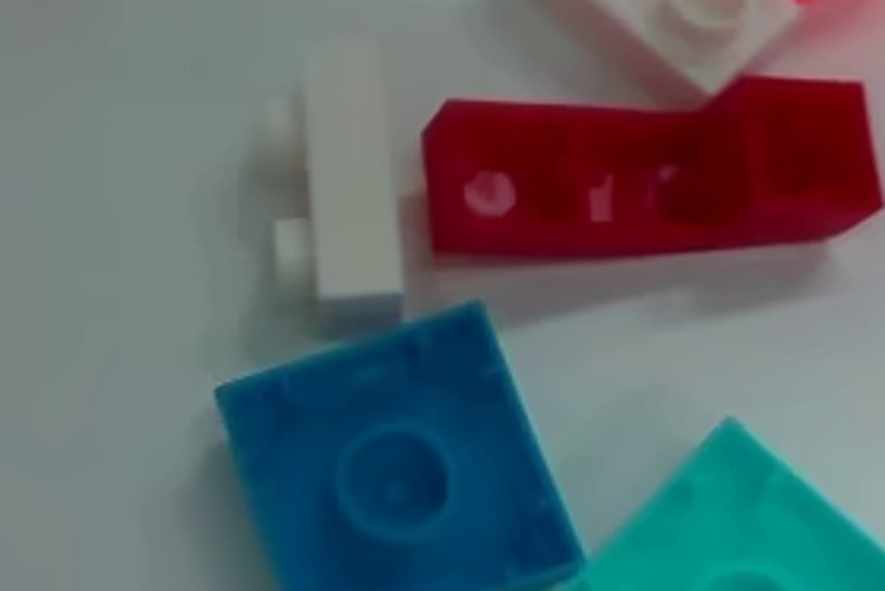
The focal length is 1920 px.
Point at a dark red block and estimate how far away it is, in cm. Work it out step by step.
Location: (775, 162)
Opposite edges: (429, 189), (873, 151)
Span in pixels = √((873 - 429)² + (189 - 151)²) = 446 px
True span ≈ 4.9 cm
Distance = focal length · true span / span in pixels = 1920 · 4.9 / 446 = 21.1 cm
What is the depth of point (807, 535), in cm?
20.4
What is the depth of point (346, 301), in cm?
21.4
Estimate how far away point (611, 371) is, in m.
0.221
